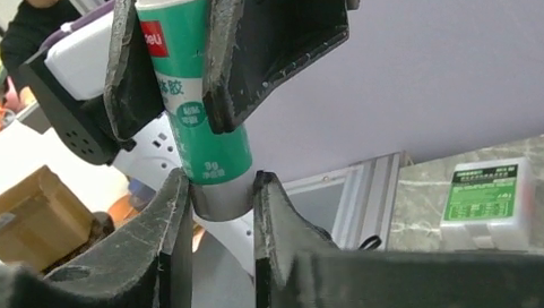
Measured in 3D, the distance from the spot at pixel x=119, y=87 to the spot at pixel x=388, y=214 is 63.1cm.
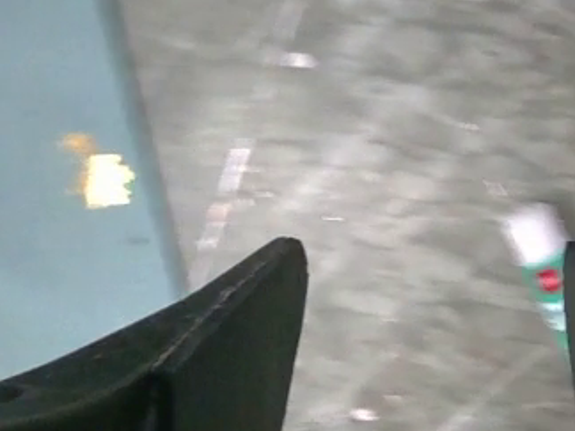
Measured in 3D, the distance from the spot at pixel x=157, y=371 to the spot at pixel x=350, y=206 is 21.0cm.
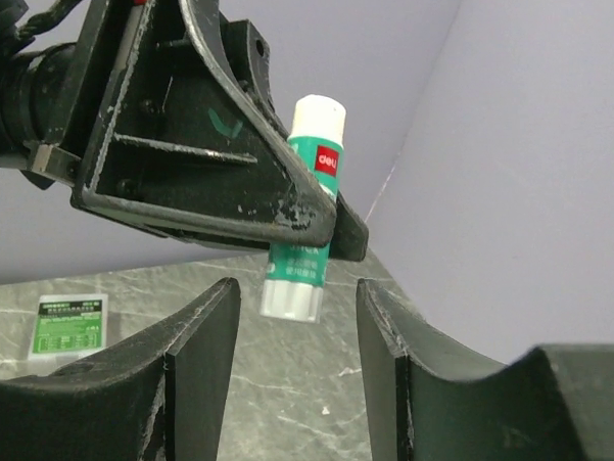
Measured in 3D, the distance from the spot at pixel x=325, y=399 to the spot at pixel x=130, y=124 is 56.1cm.
